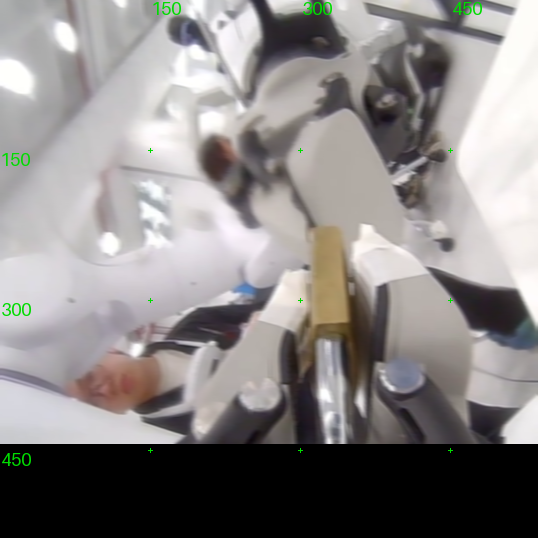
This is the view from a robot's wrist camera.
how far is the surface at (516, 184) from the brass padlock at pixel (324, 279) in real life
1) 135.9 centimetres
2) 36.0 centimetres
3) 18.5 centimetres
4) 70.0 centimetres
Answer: 2) 36.0 centimetres
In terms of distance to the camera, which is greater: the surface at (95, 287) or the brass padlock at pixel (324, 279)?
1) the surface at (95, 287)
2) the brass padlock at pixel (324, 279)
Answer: 1) the surface at (95, 287)
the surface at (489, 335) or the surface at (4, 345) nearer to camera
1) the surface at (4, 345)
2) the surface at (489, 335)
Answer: 1) the surface at (4, 345)
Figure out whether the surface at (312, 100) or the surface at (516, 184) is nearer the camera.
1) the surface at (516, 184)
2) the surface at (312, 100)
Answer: 2) the surface at (312, 100)
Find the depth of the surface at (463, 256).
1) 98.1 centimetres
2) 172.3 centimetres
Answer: 2) 172.3 centimetres
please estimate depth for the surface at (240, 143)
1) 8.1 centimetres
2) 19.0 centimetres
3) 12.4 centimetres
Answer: 2) 19.0 centimetres
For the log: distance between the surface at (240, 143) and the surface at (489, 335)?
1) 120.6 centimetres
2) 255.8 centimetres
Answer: 1) 120.6 centimetres
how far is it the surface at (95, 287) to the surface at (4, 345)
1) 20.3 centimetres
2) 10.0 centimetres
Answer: 2) 10.0 centimetres
